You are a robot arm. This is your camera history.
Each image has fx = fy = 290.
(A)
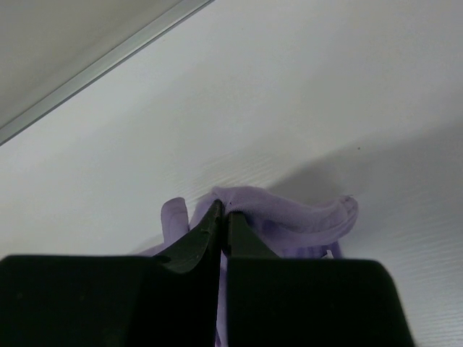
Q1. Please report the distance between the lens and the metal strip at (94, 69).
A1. approx. 0.373 m

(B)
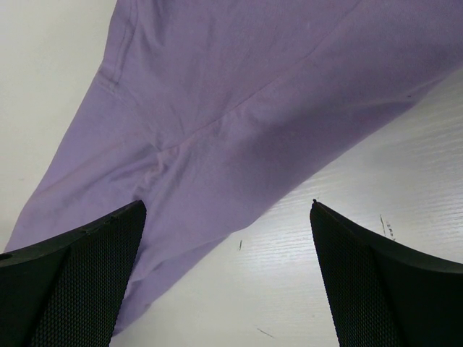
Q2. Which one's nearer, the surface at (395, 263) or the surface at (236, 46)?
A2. the surface at (395, 263)

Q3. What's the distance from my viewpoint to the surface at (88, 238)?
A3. approx. 0.095 m

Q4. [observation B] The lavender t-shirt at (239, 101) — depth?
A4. approx. 0.208 m

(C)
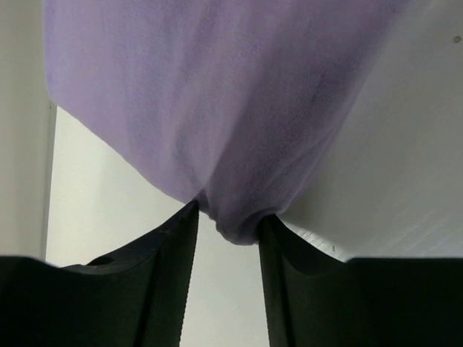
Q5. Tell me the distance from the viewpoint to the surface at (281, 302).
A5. approx. 0.067 m

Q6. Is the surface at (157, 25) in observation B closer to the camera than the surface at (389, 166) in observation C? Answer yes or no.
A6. no

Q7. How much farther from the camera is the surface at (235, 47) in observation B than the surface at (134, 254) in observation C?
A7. 0.114 m

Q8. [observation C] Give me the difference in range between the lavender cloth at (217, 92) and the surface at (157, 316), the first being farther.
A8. approx. 0.050 m

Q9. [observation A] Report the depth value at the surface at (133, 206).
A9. approx. 0.332 m

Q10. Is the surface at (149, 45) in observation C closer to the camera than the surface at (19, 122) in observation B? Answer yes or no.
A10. yes

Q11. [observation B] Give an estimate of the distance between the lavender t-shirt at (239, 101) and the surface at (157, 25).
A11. approx. 0.089 m

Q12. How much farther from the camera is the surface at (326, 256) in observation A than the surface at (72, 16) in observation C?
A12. 0.071 m

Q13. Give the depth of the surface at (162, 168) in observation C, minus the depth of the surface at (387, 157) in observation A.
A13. -0.075 m

